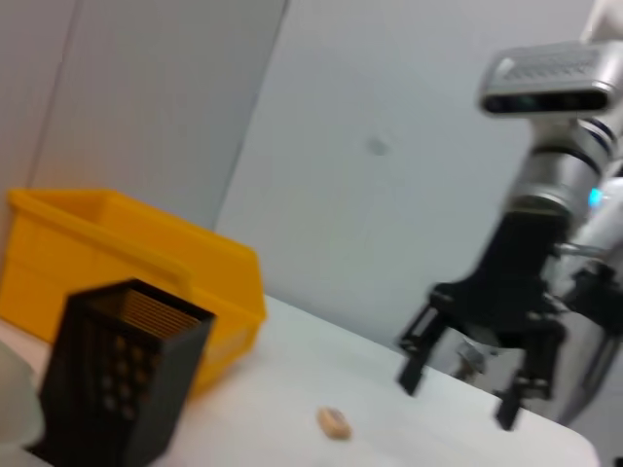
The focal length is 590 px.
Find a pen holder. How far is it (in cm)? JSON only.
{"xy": [130, 341], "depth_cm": 35.1}
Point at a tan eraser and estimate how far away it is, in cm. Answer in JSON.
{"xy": [332, 420], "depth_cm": 53.6}
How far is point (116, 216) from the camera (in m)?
0.626
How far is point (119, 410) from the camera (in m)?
0.358
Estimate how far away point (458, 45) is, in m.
0.819
